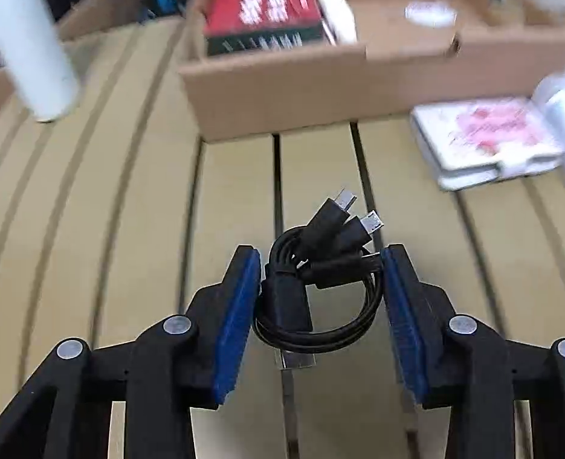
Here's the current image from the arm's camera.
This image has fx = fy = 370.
> which is deeper the spot at (250, 8) or the spot at (562, 308)
The spot at (250, 8).
> Guess how far the slatted table seen at (80, 198) is from the lens. (Unit: inches) No need to be exact. Spell it out.
Ten inches.
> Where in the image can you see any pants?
No pants in view.
> Find a white tube and give the pixel.
(336, 20)
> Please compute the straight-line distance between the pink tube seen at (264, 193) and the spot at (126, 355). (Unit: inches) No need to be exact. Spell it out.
Not found.
> Do you think the spot at (173, 296) or the spot at (284, 10) is closer to the camera?
The spot at (173, 296).
